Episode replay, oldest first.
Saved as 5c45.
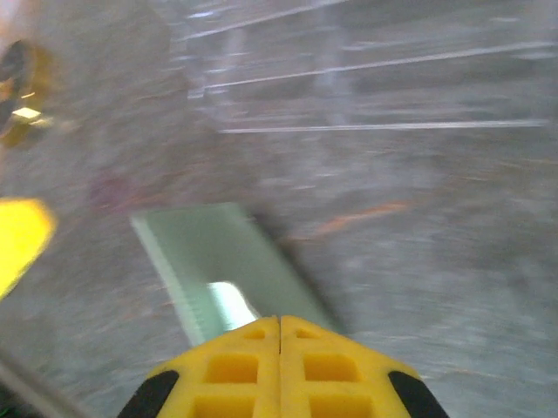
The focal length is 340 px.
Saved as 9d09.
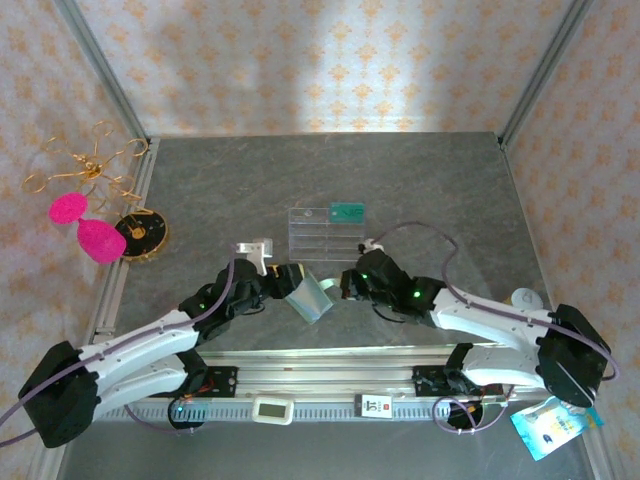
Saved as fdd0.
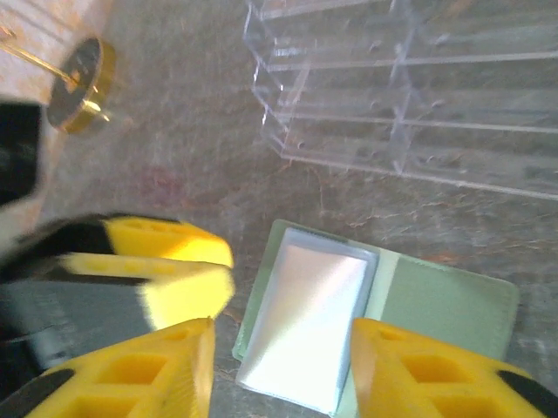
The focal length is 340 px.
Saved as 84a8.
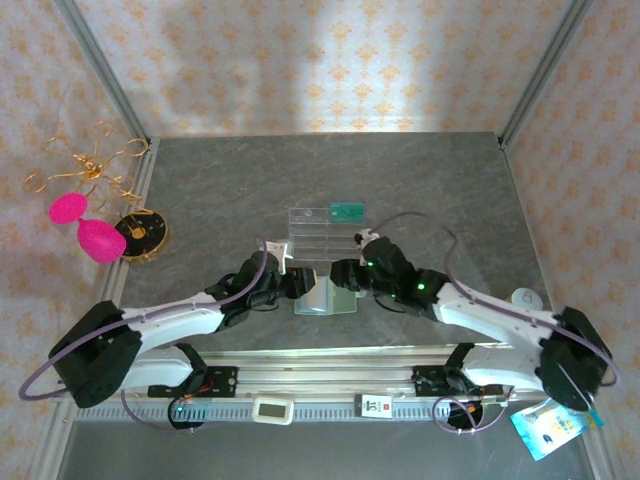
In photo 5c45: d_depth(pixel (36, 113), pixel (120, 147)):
120mm
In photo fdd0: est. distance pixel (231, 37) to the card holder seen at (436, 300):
313mm
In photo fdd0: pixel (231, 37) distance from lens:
352mm
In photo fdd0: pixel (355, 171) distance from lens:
235mm
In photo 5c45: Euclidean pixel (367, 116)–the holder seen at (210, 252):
118mm
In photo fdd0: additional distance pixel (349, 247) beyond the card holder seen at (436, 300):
29mm
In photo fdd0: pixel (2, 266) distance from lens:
124mm
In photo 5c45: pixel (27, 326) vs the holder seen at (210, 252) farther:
pixel (27, 326)
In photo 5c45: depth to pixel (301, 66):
229mm
